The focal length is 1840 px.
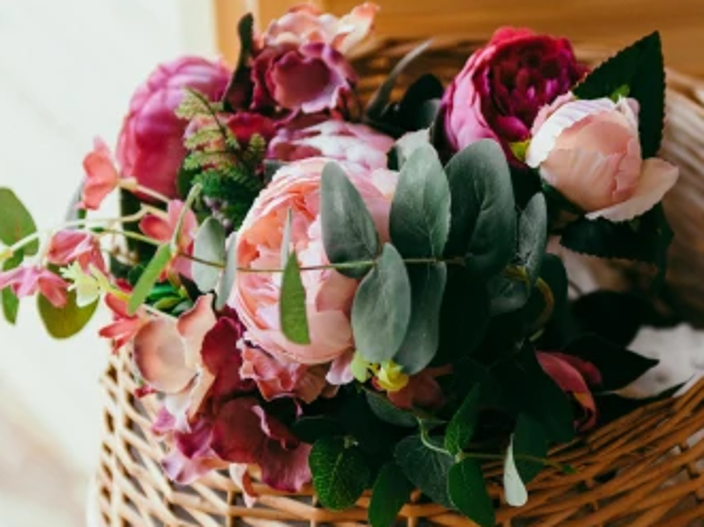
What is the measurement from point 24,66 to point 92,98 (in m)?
0.09

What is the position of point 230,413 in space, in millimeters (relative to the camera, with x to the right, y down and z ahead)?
(-55, 68, 844)

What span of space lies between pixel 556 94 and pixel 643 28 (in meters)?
0.30

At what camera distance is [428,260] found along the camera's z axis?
0.79 meters

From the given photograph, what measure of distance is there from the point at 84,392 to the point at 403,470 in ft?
2.42

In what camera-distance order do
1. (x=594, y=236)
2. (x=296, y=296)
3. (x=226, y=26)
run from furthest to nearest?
(x=226, y=26) > (x=594, y=236) > (x=296, y=296)

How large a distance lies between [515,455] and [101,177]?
10.4 inches

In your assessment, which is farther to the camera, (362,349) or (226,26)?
(226,26)

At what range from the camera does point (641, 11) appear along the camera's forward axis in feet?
3.87

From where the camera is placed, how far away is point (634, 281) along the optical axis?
3.79ft

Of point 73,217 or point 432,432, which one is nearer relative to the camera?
point 432,432

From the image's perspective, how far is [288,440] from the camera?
846 mm

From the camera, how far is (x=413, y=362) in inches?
30.7

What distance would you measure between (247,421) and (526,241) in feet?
0.50

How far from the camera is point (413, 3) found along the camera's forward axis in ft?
3.80

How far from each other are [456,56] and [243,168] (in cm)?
27

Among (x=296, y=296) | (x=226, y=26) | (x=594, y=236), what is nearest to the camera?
(x=296, y=296)

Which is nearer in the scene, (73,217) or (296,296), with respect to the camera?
(296,296)

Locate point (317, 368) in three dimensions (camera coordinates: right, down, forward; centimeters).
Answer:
(-2, 5, 84)

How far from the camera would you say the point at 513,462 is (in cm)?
81

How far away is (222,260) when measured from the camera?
2.80 feet

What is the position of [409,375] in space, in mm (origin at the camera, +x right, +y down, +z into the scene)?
(26, 50, 817)

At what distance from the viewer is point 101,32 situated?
4.25 feet
